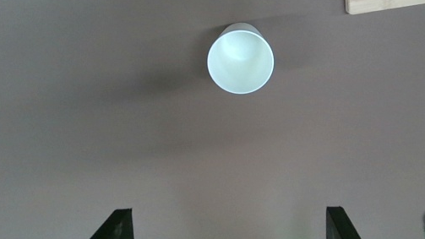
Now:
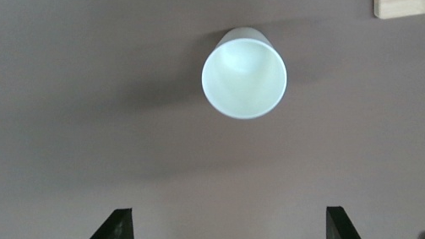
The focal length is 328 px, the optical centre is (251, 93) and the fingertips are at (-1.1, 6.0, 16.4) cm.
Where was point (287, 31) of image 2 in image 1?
[276, 25]
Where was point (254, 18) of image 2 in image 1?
[249, 15]
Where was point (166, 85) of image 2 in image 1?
[177, 71]
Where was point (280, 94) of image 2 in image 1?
[269, 74]
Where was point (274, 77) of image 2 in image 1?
[264, 62]
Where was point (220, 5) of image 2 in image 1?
[221, 5]
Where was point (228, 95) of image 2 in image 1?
[228, 77]
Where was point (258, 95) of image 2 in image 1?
[252, 76]
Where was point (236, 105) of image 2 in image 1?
[235, 84]
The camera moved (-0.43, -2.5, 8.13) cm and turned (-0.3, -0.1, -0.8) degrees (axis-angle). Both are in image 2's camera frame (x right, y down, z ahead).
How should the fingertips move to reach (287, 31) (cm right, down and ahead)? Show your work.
In image 1: (276, 25)
Lens distortion: small
Corrected for the turn = (276, 25) rotated by (0.3, 0.1, 0.8) degrees = (278, 24)
Shift in x = 278 - 287 = -9 px, too small to triangulate
Estimated depth ~ 35.5 cm
Right of the camera = (x - centre x) * depth / focal length = (287 - 251) * 35.5 / 328 = 3.9 cm
Down from the camera = (y - centre y) * depth / focal length = (31 - 93) * 35.5 / 328 = -6.7 cm
From the fingertips = (right, down, depth) - fingertips = (3.9, -6.7, 35.5) - (-1.1, 6.0, 16.4) = (5.0, -12.7, 19.1) cm
Would the fingertips close on that exact spot? no
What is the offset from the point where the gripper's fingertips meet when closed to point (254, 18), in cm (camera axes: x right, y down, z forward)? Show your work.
In image 1: (249, 15)
Lens distortion: small
Corrected for the turn = (249, 15) rotated by (0.3, 0.1, 0.8) degrees = (251, 13)
Shift in y = 13 - 18 = -5 px, too small to triangulate
Estimated depth ~ 34.8 cm
Right of the camera = (x - centre x) * depth / focal length = (254 - 251) * 34.8 / 328 = 0.3 cm
Down from the camera = (y - centre y) * depth / focal length = (18 - 93) * 34.8 / 328 = -8.0 cm
From the fingertips = (right, down, depth) - fingertips = (0.3, -8.0, 34.8) - (-1.1, 6.0, 16.4) = (1.4, -14.0, 18.4) cm
Would the fingertips close on that exact spot? no
